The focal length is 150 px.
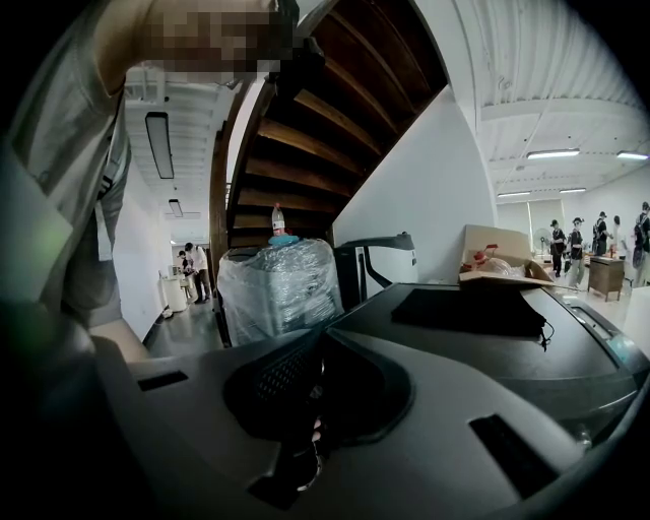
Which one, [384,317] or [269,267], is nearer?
[384,317]

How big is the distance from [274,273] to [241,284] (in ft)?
0.61

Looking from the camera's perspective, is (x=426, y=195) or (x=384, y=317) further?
(x=426, y=195)

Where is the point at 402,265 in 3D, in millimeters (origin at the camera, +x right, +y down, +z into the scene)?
(554, 65, 1025)

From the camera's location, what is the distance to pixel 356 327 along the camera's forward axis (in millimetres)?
335

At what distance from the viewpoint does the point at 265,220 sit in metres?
1.51

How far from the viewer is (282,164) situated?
3.690ft

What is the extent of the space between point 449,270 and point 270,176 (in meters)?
1.73

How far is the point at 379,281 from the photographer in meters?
1.06

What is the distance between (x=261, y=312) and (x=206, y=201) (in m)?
4.25

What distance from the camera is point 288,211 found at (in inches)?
62.75

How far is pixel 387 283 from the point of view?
1032 millimetres

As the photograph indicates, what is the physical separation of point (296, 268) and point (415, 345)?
50.3 cm

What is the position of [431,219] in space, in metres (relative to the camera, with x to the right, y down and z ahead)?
(0.986, -0.340, 1.243)

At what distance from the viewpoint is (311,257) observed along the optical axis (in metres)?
0.70

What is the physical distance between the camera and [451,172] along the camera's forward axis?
40.64 inches

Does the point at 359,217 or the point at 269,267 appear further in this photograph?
the point at 359,217
